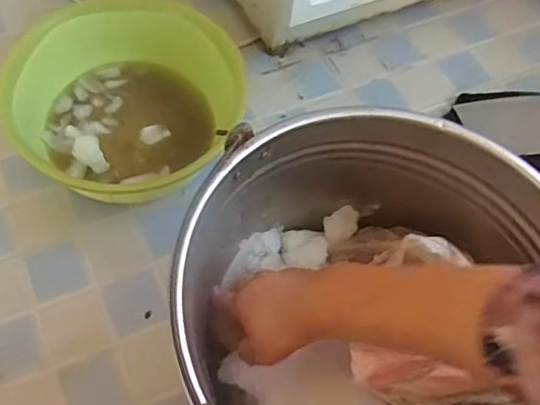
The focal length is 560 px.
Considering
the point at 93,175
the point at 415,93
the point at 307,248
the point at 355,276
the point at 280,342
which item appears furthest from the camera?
the point at 415,93

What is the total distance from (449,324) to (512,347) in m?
0.049

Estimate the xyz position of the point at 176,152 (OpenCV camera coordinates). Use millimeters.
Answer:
(-125, -66, 738)

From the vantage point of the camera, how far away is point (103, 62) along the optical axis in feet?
2.600

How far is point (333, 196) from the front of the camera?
605 mm

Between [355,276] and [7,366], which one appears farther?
[7,366]

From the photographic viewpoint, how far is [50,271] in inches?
26.96

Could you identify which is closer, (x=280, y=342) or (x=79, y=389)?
(x=280, y=342)

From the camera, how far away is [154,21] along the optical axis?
74.6 centimetres

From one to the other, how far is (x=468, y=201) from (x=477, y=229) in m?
0.030

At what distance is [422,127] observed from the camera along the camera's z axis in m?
0.494

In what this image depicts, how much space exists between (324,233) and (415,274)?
0.771 feet

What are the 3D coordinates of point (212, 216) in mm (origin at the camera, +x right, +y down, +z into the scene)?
(-47, 11, 458)

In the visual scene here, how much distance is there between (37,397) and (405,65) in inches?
27.12

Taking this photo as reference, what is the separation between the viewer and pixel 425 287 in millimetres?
367

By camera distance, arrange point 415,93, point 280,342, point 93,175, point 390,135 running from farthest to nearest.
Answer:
1. point 415,93
2. point 93,175
3. point 390,135
4. point 280,342

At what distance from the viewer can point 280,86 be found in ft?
2.732

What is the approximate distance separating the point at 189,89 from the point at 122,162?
149 mm

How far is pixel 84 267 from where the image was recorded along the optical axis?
0.685 m

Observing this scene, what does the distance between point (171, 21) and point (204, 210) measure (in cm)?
40.2

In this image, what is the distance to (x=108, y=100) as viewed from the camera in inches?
30.28

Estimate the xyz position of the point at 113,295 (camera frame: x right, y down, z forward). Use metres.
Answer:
(-0.192, 0.113, 0.682)

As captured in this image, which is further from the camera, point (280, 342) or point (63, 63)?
point (63, 63)
